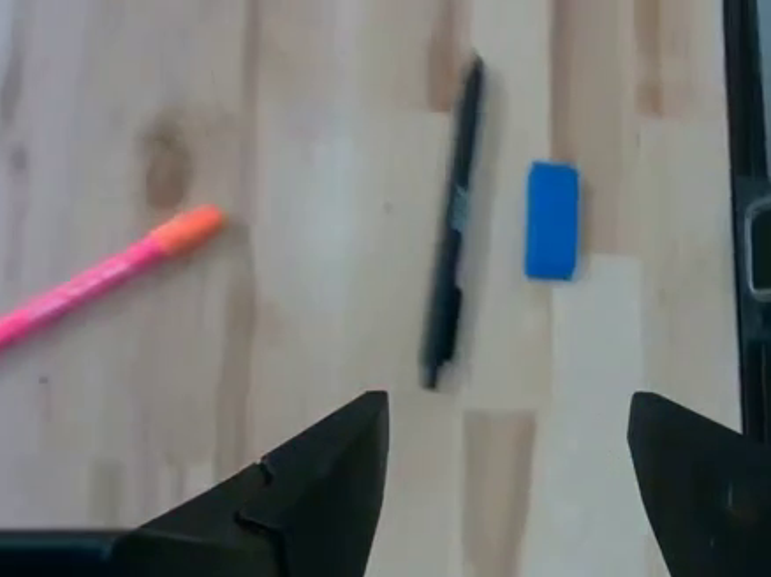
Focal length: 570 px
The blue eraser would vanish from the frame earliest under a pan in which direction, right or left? left
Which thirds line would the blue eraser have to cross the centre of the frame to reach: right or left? left
